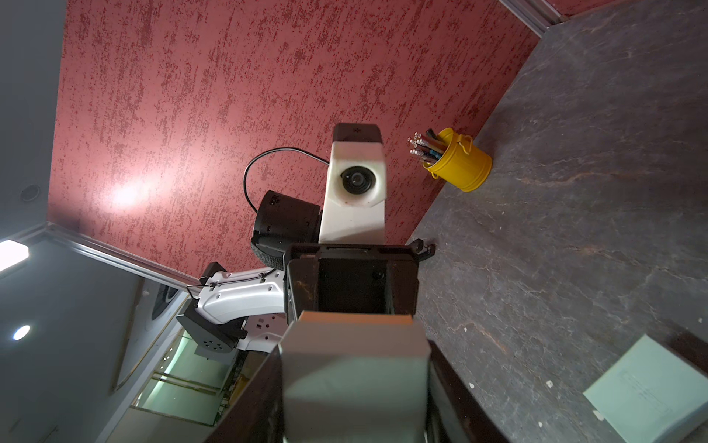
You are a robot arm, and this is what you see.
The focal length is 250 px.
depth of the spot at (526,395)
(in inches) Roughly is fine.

roughly 12 inches

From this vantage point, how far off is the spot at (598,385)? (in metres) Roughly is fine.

roughly 0.24 metres

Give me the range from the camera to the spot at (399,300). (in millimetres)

roughly 149 millimetres

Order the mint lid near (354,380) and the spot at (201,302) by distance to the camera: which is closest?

the mint lid near (354,380)

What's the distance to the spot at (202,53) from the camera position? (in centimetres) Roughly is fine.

roughly 56 centimetres

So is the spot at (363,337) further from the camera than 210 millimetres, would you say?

no

